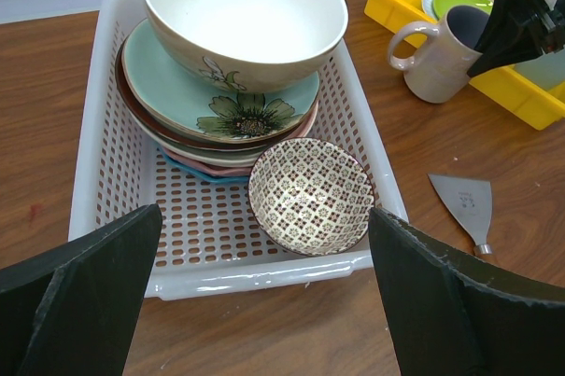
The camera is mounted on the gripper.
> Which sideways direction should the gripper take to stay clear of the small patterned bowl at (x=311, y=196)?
left
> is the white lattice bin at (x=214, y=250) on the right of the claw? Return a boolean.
false
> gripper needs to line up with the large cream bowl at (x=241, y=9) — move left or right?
left
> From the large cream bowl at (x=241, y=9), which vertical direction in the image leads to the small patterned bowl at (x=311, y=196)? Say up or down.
down
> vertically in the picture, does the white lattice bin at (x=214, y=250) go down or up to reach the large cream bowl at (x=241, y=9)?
up
